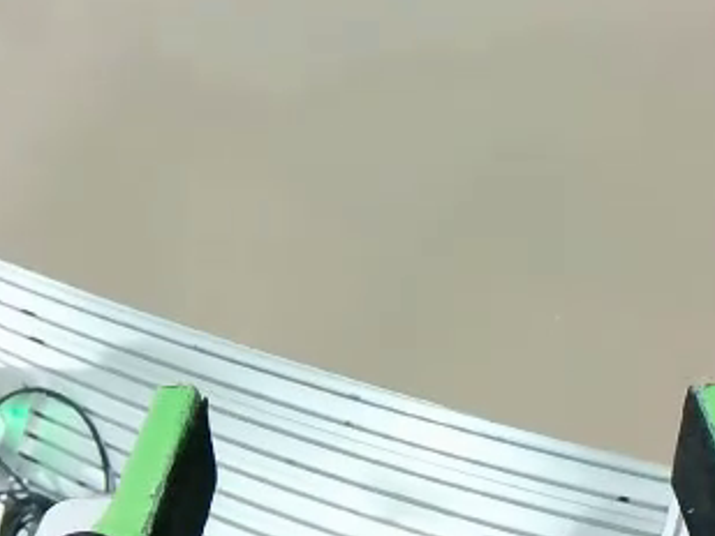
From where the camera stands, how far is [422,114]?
0.82 metres

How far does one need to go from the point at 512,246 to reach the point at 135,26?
52.1cm

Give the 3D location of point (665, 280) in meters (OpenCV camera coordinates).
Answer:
(0.273, 0.015, 0.716)

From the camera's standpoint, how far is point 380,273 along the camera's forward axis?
795mm

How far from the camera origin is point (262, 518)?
0.92 meters

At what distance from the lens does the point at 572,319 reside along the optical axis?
73.4cm

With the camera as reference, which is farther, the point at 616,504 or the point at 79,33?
the point at 79,33

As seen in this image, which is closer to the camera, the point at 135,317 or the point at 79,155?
the point at 79,155

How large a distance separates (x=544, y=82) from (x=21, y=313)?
743mm

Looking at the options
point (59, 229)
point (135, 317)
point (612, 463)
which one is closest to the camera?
point (612, 463)

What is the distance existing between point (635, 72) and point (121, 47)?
0.58 m

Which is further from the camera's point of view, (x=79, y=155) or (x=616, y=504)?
(x=79, y=155)

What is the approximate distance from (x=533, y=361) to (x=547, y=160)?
19.0 cm

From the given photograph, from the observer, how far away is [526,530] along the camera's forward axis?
83.5cm

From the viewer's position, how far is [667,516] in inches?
31.33

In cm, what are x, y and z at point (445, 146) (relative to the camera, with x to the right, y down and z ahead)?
(8.5, -11.7, 80.3)

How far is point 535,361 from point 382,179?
23.1 centimetres

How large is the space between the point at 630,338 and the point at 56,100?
27.69 inches

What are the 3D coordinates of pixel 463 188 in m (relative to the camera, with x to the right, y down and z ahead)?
(0.100, -0.075, 0.789)

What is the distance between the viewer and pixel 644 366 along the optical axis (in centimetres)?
70.6

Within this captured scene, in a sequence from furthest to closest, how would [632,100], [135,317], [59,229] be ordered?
[135,317] > [59,229] > [632,100]

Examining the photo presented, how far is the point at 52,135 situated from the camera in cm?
95.0

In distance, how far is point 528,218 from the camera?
2.511 feet
